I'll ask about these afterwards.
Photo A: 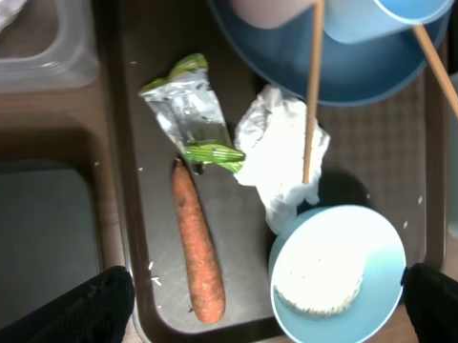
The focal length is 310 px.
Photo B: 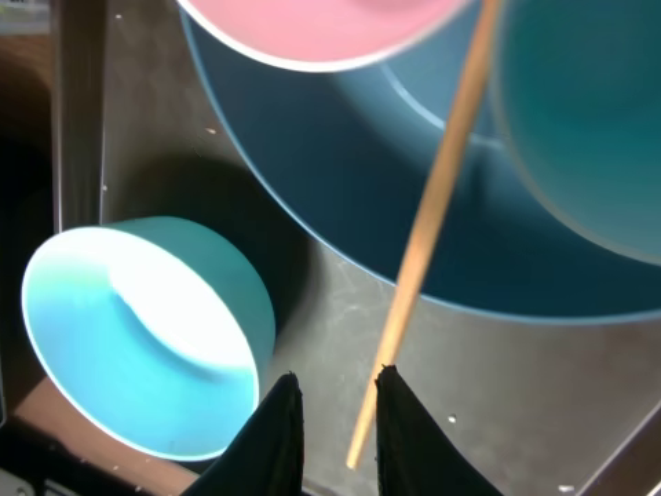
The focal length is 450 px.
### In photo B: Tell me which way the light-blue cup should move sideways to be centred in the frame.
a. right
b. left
a

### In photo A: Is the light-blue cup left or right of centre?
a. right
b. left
a

